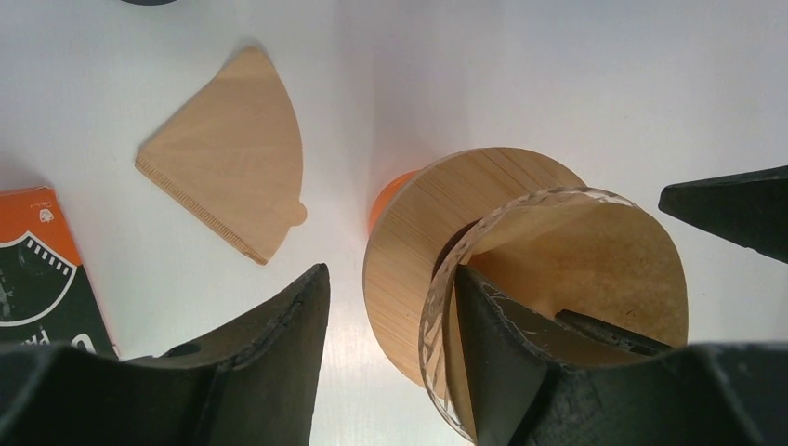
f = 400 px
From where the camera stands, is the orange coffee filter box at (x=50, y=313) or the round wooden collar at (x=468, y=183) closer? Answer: The round wooden collar
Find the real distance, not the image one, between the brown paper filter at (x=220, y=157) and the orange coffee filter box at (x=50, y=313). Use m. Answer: Roughly 0.140 m
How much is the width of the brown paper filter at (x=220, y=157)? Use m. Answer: Roughly 0.100 m
